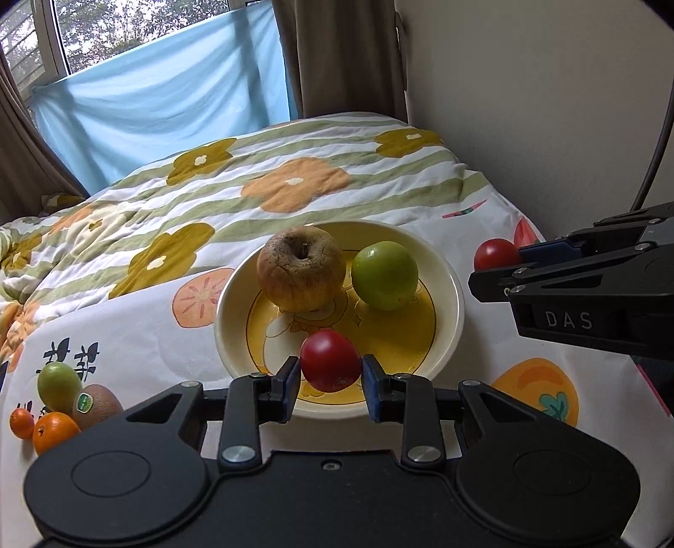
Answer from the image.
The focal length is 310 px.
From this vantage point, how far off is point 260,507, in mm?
46 mm
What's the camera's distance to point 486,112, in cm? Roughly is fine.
79 cm
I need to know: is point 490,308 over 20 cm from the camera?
yes
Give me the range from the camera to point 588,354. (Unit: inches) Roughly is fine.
7 in
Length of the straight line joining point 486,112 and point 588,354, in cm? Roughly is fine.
91 cm
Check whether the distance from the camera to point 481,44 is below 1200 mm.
yes
